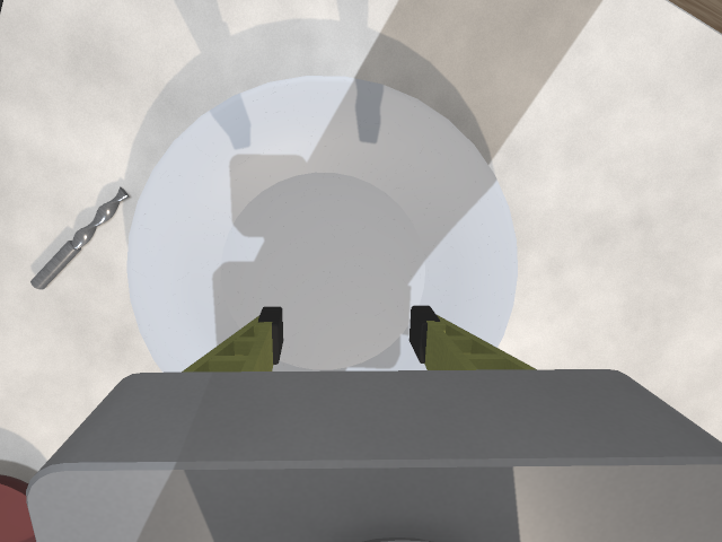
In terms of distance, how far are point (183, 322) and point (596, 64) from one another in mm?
273

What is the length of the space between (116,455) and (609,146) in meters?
0.275

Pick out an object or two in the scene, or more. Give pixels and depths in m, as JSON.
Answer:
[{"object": "plate", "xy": [319, 228], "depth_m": 0.234}]

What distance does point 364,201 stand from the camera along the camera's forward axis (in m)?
0.232

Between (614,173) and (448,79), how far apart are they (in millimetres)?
112

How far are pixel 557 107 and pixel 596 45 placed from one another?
0.115 ft

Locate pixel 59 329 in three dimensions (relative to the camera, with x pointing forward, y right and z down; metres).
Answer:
(0.238, -0.192, 0.037)

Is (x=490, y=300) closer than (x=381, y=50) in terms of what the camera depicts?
No

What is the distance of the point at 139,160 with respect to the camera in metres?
0.218

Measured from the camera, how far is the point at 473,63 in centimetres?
22.3

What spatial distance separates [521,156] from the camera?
0.238m

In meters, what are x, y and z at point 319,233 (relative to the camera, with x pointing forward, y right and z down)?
(0.234, -0.025, -0.022)

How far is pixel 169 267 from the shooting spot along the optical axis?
220mm

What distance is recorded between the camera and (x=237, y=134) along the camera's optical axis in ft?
0.668

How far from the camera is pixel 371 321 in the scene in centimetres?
25.1

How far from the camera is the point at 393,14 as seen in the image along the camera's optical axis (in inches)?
8.39
